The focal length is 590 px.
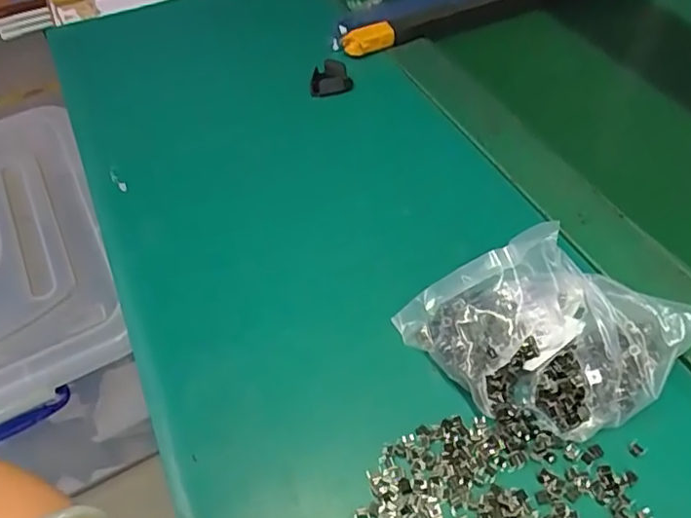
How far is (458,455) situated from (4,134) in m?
1.113

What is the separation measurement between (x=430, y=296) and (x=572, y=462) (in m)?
0.123

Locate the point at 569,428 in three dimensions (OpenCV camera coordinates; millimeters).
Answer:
(125, 95, 326)

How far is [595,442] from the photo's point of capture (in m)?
0.323

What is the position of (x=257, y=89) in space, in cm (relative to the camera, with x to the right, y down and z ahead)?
(-13.6, -26.6, 93.0)

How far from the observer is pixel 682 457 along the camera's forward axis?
31.8cm

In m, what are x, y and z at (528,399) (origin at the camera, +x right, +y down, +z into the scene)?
(0.105, 0.081, 0.338)

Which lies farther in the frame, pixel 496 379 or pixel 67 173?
pixel 67 173

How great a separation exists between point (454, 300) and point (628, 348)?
0.102m

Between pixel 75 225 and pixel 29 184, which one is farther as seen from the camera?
pixel 29 184

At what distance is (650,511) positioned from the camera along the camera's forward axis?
0.301 meters

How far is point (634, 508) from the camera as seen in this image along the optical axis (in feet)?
0.996

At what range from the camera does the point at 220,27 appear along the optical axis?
2.594ft

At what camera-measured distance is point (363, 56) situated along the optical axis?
0.597 metres

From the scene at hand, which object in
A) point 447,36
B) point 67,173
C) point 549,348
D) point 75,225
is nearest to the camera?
point 549,348

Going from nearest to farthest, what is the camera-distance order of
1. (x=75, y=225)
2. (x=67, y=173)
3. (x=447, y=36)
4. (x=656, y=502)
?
(x=656, y=502) < (x=447, y=36) < (x=75, y=225) < (x=67, y=173)

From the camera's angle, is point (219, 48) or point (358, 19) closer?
point (358, 19)

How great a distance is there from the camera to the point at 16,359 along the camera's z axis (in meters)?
0.807

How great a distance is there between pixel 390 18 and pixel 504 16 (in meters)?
0.131

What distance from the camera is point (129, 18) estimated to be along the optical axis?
0.705 metres

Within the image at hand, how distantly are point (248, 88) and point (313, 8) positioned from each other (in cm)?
18.4

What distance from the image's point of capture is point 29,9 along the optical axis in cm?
73.1

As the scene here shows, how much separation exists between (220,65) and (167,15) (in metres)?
0.150
